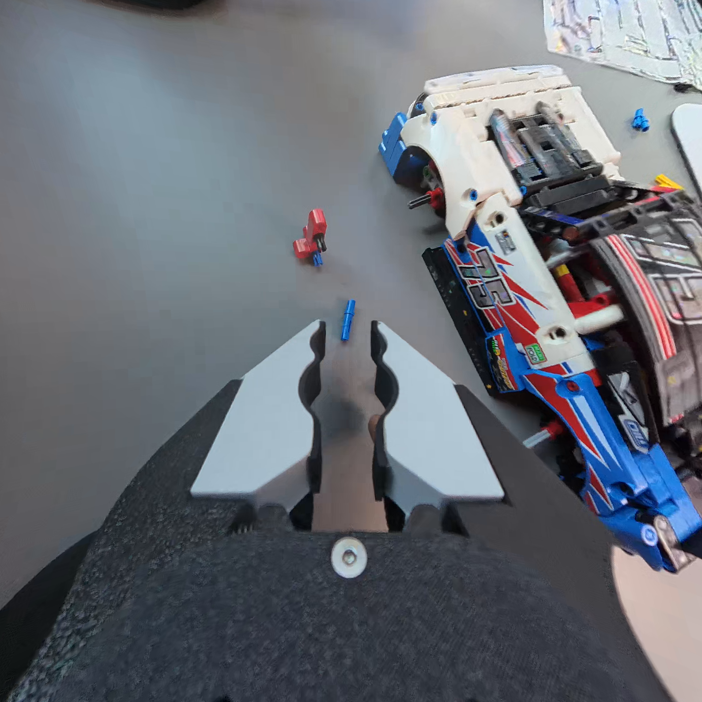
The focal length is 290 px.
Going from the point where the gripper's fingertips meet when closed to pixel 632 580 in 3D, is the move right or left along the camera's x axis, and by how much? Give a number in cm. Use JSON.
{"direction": "right", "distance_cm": 15.7}

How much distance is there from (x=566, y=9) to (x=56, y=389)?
19.63 inches

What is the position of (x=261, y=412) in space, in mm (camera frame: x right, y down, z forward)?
(-25, 17, 83)

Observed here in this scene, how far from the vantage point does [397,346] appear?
112 millimetres

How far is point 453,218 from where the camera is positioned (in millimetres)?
159

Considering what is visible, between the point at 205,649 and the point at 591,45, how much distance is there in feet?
1.522

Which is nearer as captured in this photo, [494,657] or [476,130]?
[494,657]

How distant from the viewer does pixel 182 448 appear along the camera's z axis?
0.072m

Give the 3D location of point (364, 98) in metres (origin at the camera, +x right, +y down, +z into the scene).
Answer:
(0.010, -0.179, 0.209)

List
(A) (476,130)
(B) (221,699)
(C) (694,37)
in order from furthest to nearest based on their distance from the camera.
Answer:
(C) (694,37), (A) (476,130), (B) (221,699)

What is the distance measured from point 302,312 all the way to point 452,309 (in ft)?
0.299

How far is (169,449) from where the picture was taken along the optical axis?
7.2 centimetres

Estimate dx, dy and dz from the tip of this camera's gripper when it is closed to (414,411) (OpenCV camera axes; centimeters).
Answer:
(1.8, 3.2, -6.9)

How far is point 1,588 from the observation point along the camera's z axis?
118mm

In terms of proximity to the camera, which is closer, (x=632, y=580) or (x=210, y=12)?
(x=632, y=580)

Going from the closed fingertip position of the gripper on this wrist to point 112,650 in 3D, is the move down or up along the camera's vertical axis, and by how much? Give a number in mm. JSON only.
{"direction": "down", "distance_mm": 55}

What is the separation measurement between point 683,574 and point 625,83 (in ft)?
1.282

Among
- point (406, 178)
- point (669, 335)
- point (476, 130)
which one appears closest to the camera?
point (669, 335)

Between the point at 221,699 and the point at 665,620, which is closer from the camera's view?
the point at 221,699

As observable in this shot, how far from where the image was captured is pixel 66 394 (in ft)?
0.450

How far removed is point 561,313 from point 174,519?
0.540 feet

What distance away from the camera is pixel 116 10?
0.615ft

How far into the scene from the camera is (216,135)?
18.2cm

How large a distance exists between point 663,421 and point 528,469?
10.2cm

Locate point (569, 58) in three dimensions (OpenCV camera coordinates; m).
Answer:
(0.194, -0.260, 0.262)

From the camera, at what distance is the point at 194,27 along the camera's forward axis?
7.70 inches

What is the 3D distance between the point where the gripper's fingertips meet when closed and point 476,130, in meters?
0.124
